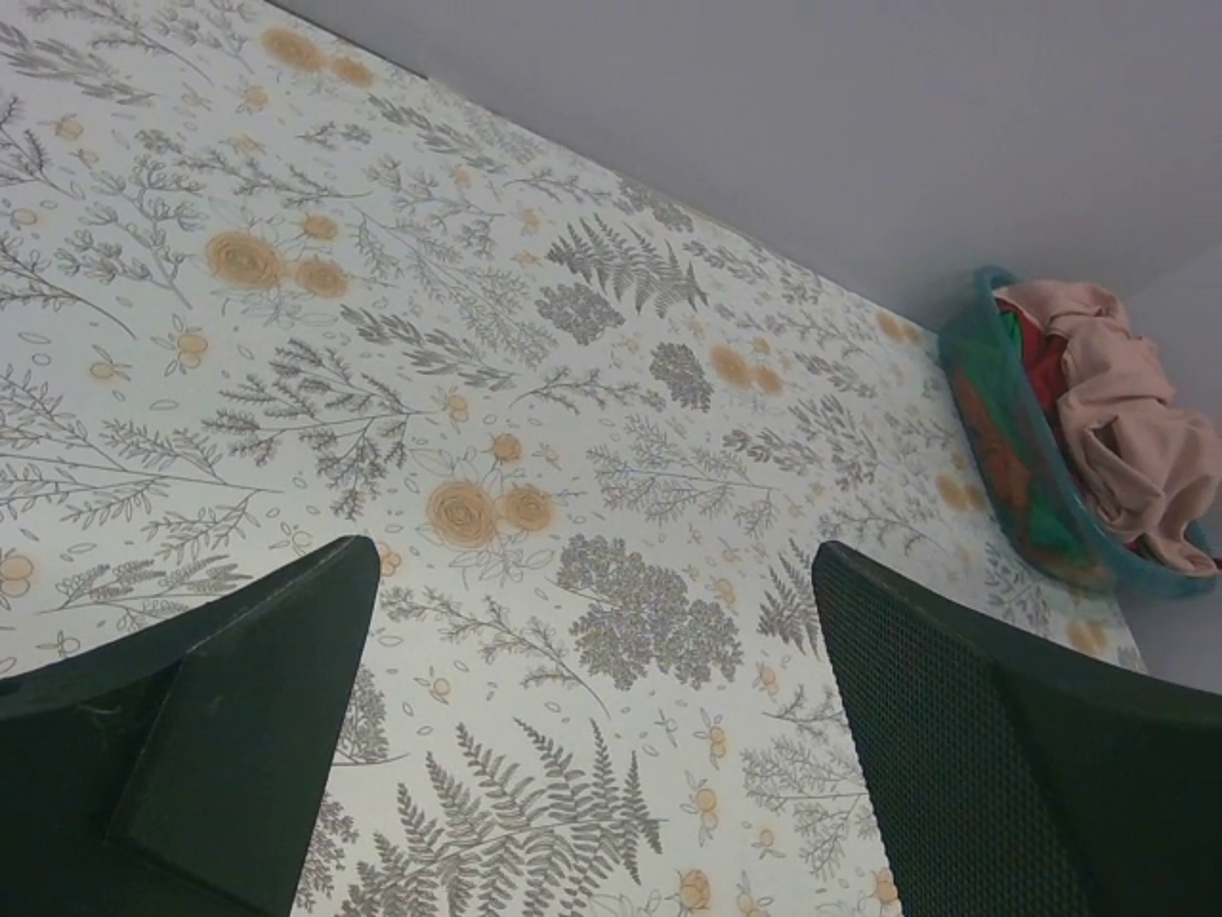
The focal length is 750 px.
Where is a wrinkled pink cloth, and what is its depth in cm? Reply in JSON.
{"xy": [1148, 457], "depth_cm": 64.6}
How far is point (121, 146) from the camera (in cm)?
39.7
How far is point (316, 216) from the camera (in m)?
0.45
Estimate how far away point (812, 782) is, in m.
0.44
